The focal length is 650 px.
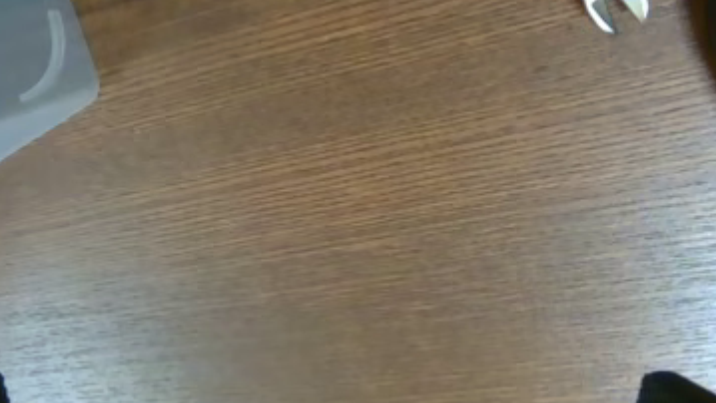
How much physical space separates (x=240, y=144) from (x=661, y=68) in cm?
14.3

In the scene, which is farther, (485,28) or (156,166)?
(156,166)

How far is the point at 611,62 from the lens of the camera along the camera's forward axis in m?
0.207

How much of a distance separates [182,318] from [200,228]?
1.72 inches

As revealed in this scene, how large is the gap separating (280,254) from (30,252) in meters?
0.111

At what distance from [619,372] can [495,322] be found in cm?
4.9

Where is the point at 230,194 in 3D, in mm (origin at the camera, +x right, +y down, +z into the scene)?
(-49, -3, 245)

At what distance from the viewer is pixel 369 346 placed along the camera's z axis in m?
0.261

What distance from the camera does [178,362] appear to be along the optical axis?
27.9 cm

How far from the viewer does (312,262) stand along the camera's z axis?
251 millimetres

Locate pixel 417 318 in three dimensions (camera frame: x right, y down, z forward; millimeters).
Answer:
(22, 44, 253)

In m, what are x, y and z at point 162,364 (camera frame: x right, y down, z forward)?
(-0.085, 0.071, 0.281)

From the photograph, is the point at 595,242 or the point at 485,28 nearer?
the point at 485,28

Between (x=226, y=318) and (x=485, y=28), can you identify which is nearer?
(x=485, y=28)

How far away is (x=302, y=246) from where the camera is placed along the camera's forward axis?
0.816 ft

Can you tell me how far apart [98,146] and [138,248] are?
0.146ft

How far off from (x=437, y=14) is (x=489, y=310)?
11.0 cm

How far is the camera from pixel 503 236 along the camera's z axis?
235 millimetres

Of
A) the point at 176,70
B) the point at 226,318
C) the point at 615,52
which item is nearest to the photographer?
the point at 615,52

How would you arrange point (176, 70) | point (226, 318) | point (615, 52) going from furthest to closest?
point (226, 318), point (176, 70), point (615, 52)

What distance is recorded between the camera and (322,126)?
229 mm

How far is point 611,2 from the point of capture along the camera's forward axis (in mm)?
201

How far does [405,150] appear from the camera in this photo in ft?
0.748
